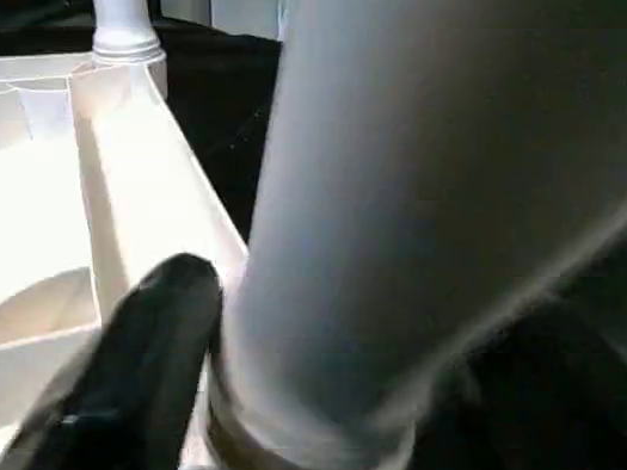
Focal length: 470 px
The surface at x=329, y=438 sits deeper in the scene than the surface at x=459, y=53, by 4.5 cm.
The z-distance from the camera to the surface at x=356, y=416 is 7.9 cm.
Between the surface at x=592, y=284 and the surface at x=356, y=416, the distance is 21.7 cm.
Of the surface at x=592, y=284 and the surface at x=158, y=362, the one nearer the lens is the surface at x=158, y=362.
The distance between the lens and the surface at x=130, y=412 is 5.6 cm.
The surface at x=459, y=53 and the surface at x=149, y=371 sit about 5.3 cm from each other.
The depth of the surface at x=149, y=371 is 6.2 cm.
